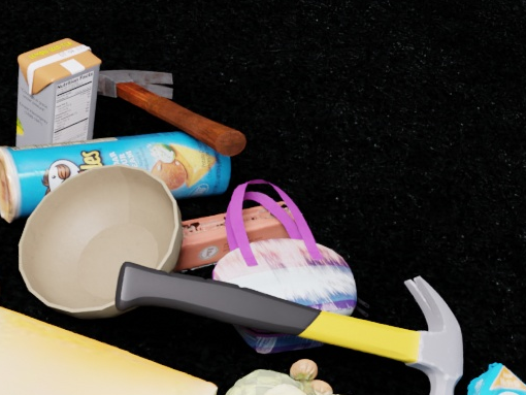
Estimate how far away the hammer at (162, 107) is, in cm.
98.6
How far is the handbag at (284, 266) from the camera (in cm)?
89.9
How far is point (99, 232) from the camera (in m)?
0.834
